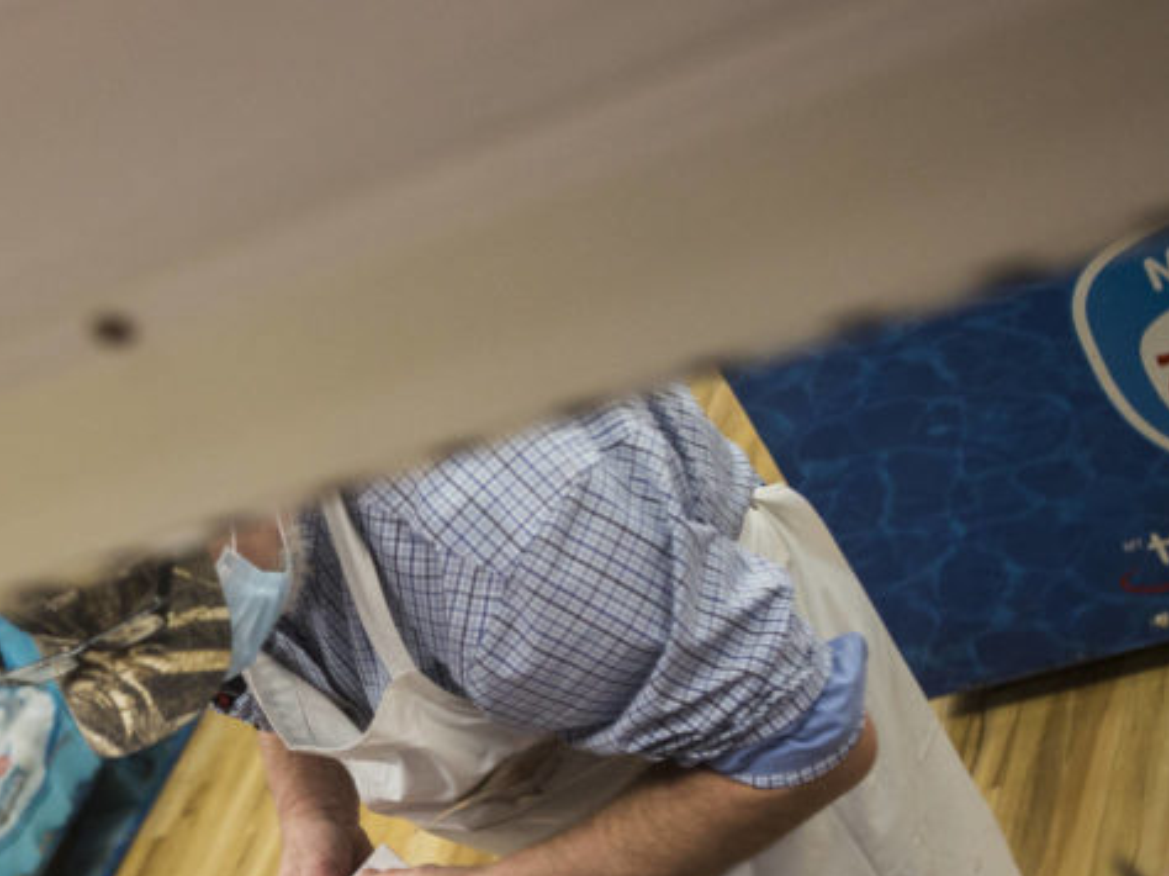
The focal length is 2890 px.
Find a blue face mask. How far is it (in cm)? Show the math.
Position in the image: (252, 603)
Edge pixels: (240, 674), (284, 531)
Span in pixels = √((284 - 240)² + (674 - 531)²) = 150 px
True span ≈ 11.3 cm
Depth = focal length × true span / span in pixels = 2890 × 11.3 / 150 = 217.7 cm
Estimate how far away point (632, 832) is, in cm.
223.6
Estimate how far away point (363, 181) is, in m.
1.055
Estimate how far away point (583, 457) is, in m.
2.030
